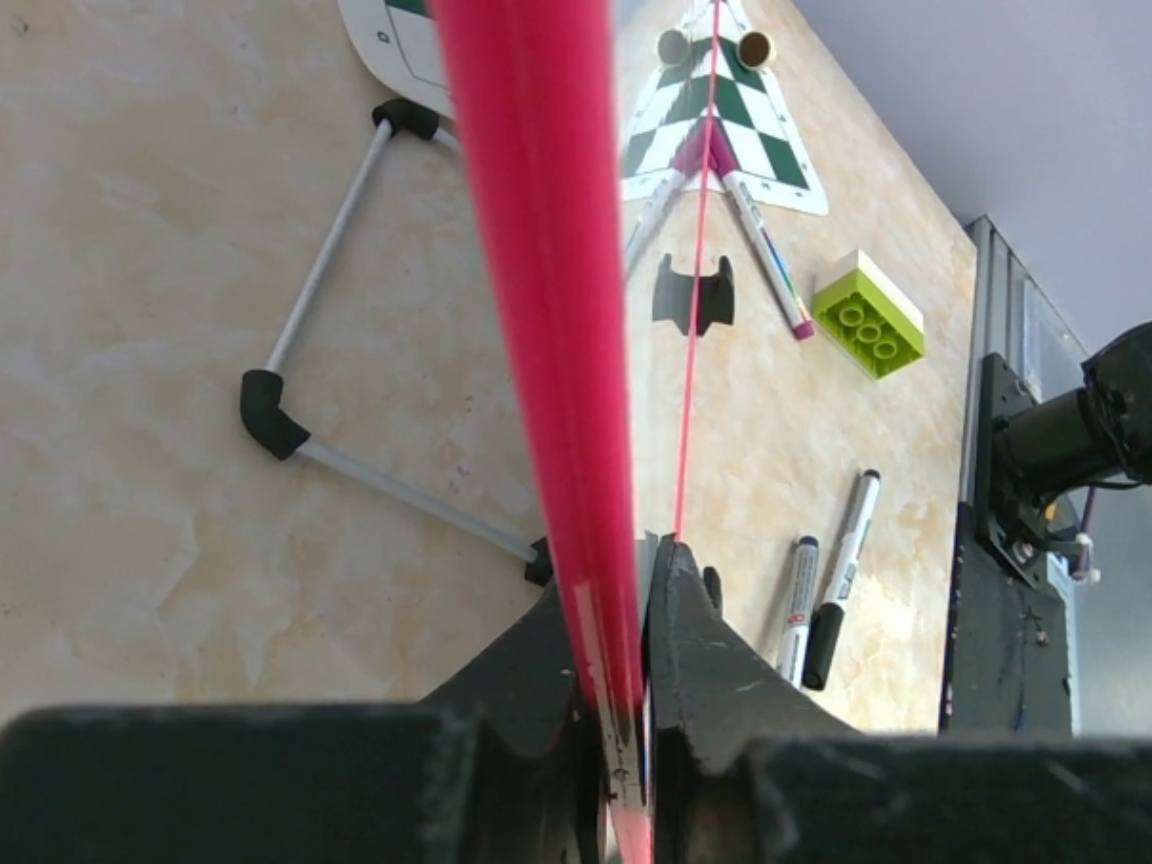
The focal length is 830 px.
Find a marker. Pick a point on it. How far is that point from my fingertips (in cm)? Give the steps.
Where the fingertips would meet: at (622, 565), depth ≈ 14.9 cm
Marker: at (723, 161), depth ≈ 46.3 cm
Forward = object depth − fingertip depth = 46.3 − 14.9 = 31.4 cm
Right of the fingertips ≈ 5.7 cm
Down from the fingertips ≈ -18.6 cm
Straight-line distance = √(forward² + right² + down²) = √(31.4² + 5.7² + (-18.6)²) = 36.9 cm
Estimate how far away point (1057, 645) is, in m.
0.514
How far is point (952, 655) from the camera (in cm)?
43.1
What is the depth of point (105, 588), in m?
0.190
